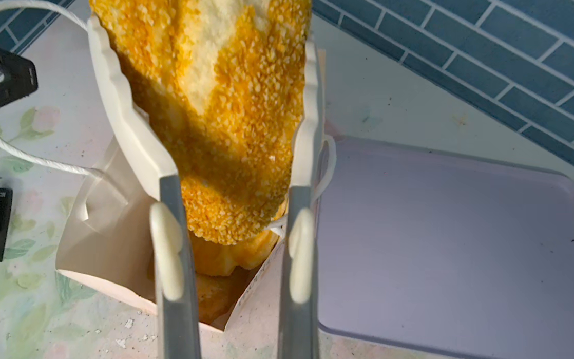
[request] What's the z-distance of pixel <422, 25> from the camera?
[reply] 607 millimetres
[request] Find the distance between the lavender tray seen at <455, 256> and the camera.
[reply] 520 millimetres
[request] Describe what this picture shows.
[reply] A gripper holds a golden, crumb-coated piece of food above an open paper bag with string handles, next to a pale purple tray.
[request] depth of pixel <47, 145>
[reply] 500 millimetres
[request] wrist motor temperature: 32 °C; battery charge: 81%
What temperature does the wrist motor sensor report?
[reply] The wrist motor temperature is 32 °C.
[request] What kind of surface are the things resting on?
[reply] A pale, floral-patterned surface
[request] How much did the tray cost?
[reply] Can't tell from the photo
